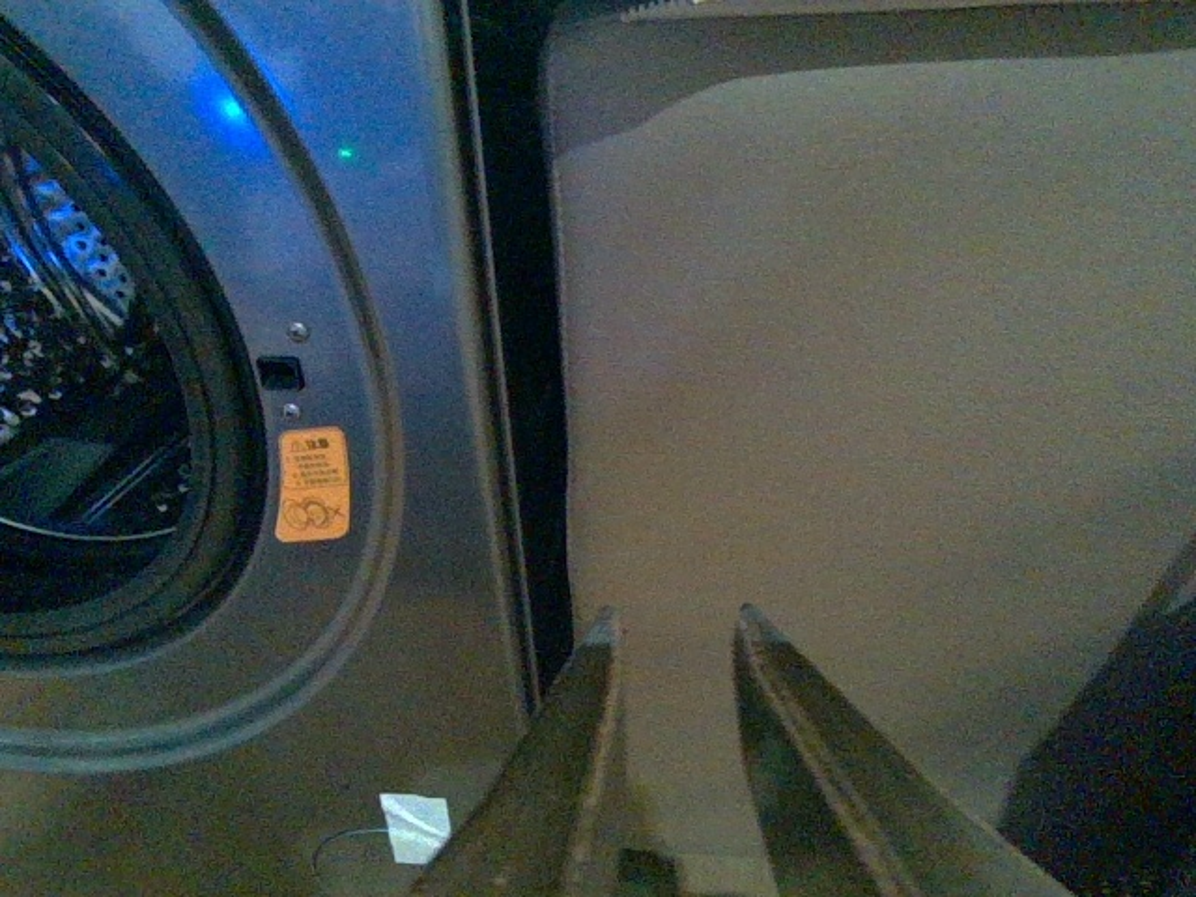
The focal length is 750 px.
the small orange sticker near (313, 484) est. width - 1.4in
